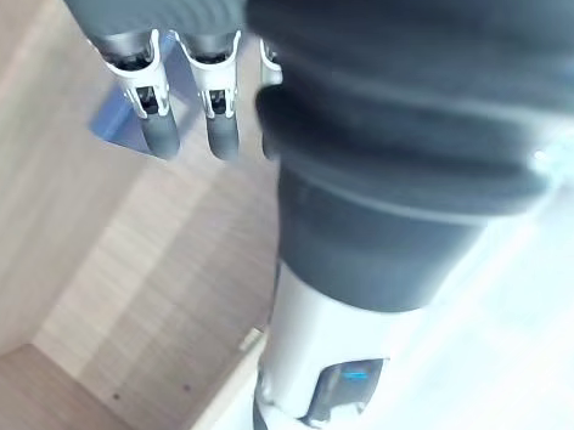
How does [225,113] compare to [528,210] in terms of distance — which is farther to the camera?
[225,113]

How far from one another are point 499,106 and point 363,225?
0.043 metres

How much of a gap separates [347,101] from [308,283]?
0.070 meters

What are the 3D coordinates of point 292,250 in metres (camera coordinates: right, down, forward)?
(0.002, 0.011, 0.118)

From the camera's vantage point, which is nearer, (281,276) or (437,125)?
(437,125)

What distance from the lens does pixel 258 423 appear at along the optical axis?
0.622ft

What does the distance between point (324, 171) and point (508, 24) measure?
0.125 feet

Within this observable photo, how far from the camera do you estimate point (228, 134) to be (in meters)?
0.205

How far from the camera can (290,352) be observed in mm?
147

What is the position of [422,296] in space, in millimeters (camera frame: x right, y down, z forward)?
(42, 26, 118)

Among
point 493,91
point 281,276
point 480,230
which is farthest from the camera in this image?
point 281,276

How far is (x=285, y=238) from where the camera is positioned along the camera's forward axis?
0.117 m

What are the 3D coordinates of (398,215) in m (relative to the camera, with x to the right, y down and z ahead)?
(0.027, 0.000, 0.091)

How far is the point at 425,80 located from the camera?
2.43 inches

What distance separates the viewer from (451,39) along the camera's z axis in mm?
58

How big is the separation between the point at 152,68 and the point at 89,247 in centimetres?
55.7

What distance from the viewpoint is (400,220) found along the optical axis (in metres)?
0.095

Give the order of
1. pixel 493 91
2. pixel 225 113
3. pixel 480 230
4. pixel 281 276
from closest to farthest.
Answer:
pixel 493 91, pixel 480 230, pixel 281 276, pixel 225 113

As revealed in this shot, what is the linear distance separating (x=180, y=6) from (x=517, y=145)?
0.069 metres

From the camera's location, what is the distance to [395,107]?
2.62 inches

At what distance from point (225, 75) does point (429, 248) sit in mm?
91

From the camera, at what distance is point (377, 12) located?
0.051 meters

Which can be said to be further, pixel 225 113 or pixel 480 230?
pixel 225 113
